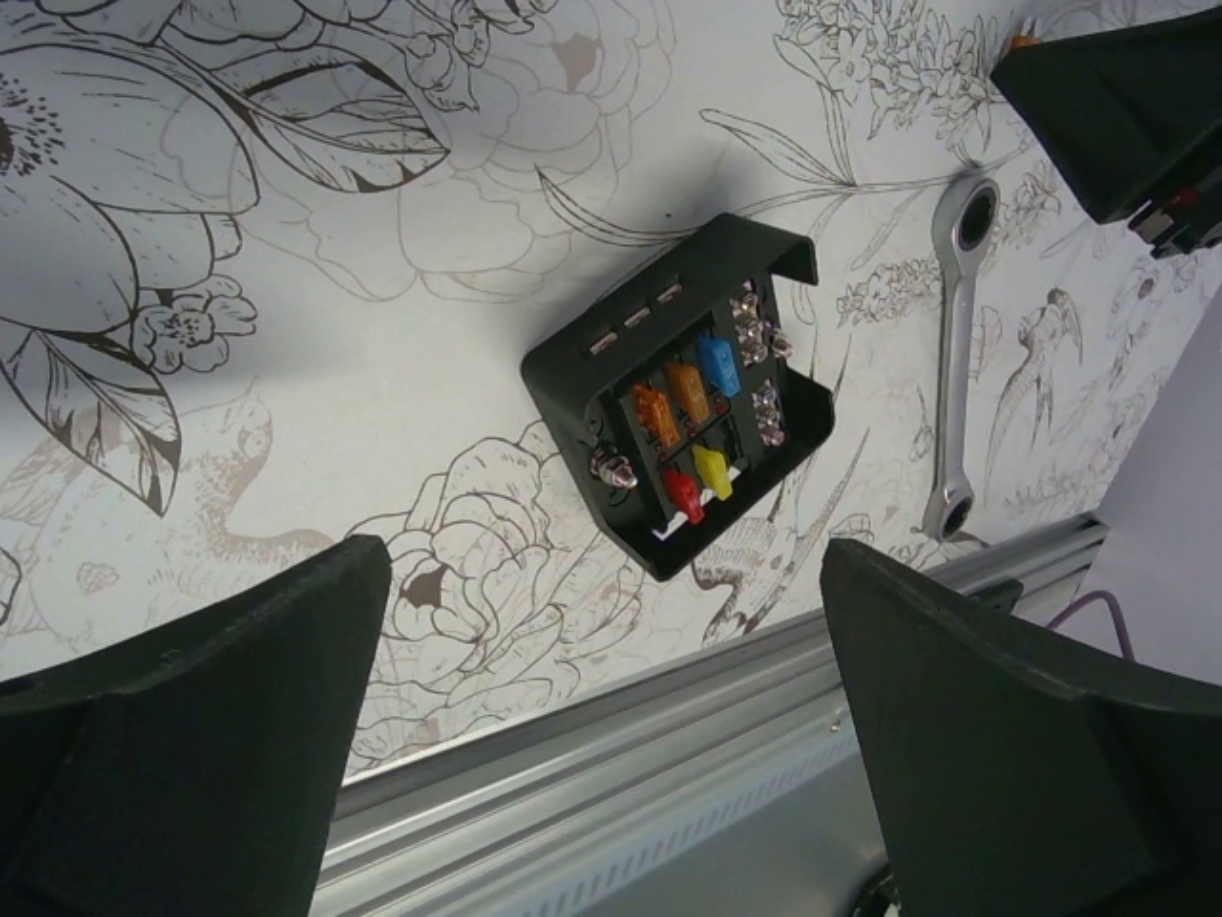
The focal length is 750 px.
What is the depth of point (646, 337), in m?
0.202
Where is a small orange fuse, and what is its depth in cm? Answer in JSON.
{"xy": [655, 415], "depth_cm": 21.1}
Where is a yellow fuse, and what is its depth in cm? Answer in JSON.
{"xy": [711, 463], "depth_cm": 23.7}
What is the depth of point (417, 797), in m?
0.275
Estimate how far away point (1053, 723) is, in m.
0.071
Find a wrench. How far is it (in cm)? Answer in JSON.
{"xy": [965, 214], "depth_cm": 30.7}
